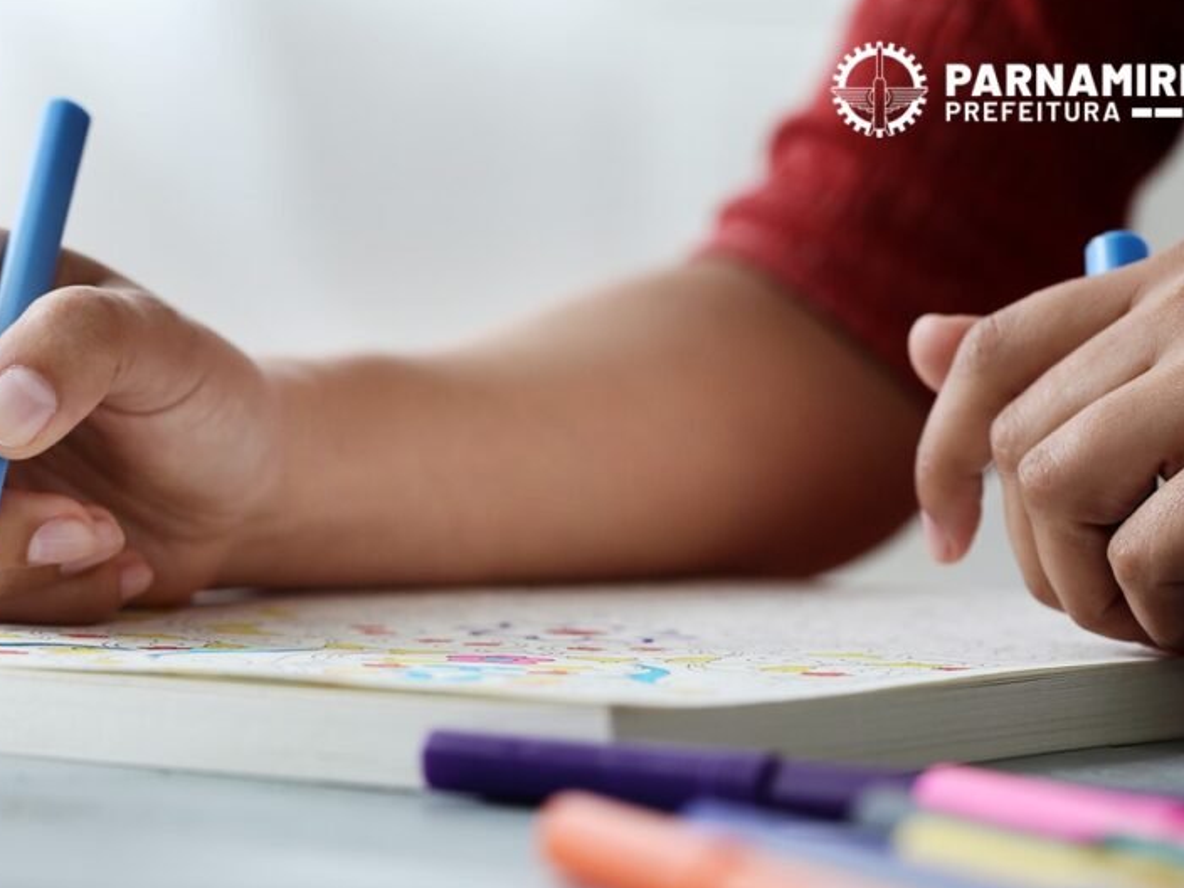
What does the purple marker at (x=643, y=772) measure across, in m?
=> 0.011 m.
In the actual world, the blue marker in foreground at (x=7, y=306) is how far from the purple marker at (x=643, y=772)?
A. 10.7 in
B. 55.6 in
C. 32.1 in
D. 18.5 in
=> A
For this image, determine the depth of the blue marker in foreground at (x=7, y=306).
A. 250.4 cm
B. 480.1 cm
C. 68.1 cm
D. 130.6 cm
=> C
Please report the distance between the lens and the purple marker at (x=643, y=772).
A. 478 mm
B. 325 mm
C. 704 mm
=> A
